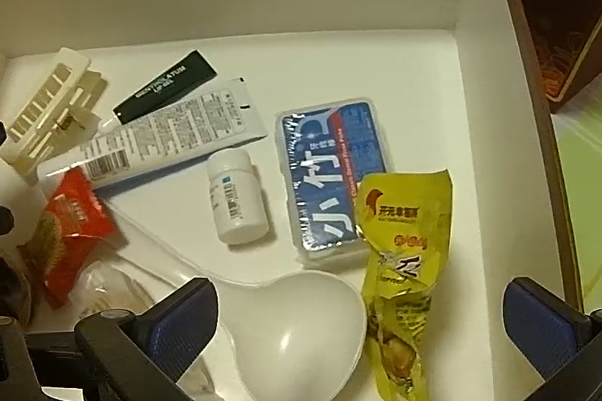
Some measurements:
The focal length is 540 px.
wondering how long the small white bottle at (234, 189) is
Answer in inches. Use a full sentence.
In real life, the small white bottle at (234, 189) is about 2.0 in long.
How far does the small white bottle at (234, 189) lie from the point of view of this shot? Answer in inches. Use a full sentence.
Measured from the camera, the small white bottle at (234, 189) is 10.6 in away.
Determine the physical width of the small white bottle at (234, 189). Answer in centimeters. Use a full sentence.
To fit around the small white bottle at (234, 189), the fingers should spread 2.7 cm.
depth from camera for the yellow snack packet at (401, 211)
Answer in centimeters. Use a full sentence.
Relative to the camera, the yellow snack packet at (401, 211) sits at a depth of 22.9 cm.
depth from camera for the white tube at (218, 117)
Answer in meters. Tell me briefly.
The depth of the white tube at (218, 117) is 0.308 m.
